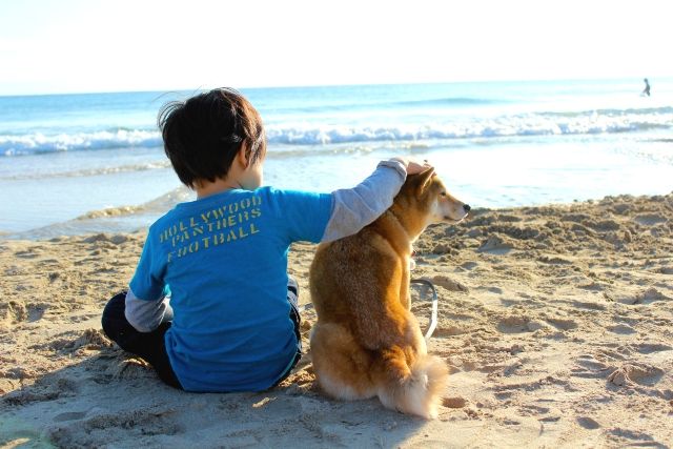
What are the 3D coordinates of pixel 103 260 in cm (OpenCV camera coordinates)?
(-226, 35, 662)

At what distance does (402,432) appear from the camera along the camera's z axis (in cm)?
298

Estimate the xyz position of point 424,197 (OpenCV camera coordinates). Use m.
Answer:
(0.52, -0.16, 4.06)

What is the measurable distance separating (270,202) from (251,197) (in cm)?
9

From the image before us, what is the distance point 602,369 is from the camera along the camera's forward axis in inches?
142

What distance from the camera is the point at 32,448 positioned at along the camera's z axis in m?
2.96

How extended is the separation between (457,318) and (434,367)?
1611 mm

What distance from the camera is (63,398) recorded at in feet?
11.5

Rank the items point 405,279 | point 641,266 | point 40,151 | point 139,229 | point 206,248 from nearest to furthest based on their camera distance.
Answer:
point 206,248
point 405,279
point 641,266
point 139,229
point 40,151

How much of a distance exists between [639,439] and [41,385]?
9.78 ft

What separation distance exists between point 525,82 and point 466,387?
7759 cm

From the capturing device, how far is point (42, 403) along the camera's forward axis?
3.45 m

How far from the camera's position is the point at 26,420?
324cm

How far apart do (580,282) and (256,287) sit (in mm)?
3154

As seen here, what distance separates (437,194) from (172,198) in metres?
6.72

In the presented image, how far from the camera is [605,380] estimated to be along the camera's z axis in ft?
11.4

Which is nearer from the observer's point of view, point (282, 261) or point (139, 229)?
point (282, 261)

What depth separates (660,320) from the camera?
4340 millimetres

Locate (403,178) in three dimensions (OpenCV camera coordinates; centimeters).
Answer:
(33, -23, 335)

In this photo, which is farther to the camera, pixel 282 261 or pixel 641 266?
pixel 641 266

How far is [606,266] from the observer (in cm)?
579

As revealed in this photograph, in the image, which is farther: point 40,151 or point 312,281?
point 40,151

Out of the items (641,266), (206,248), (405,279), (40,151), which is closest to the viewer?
(206,248)
